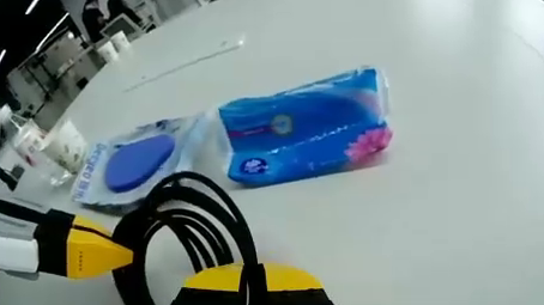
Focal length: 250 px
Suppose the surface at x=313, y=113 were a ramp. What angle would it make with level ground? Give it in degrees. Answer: 51
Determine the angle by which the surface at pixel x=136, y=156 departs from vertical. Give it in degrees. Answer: 88
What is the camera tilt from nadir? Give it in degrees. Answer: 46
